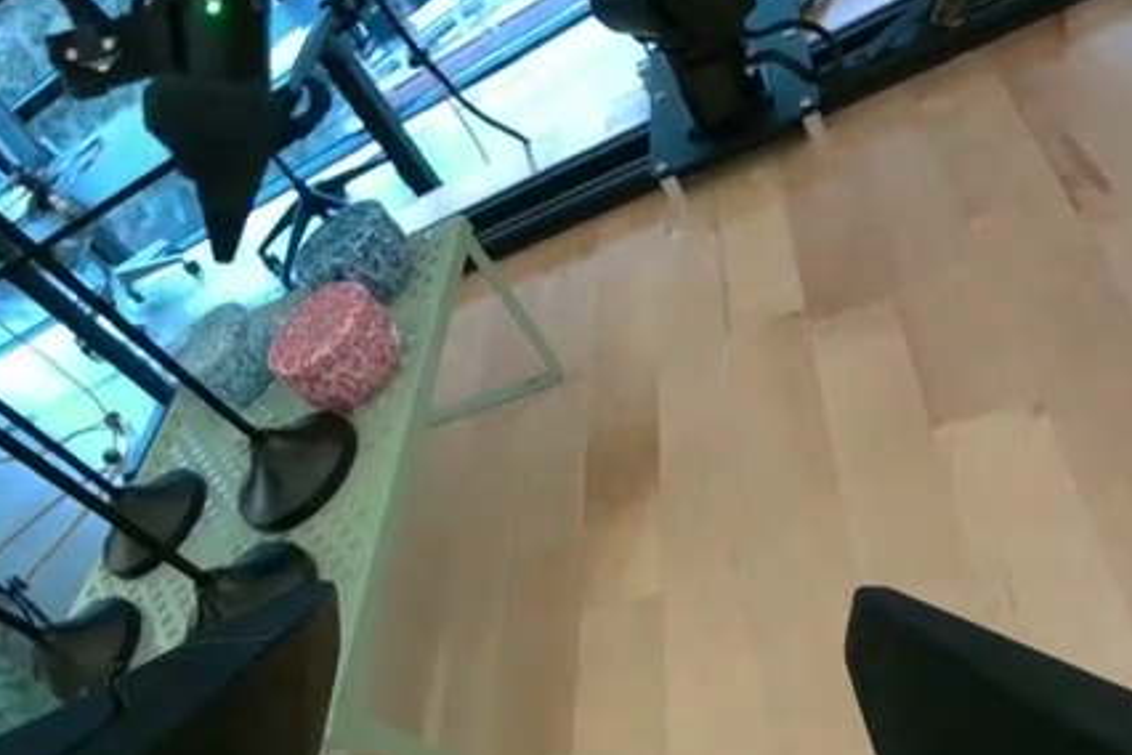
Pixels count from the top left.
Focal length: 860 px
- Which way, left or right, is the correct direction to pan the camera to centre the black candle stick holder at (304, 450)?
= left
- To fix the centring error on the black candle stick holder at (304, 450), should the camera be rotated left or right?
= left
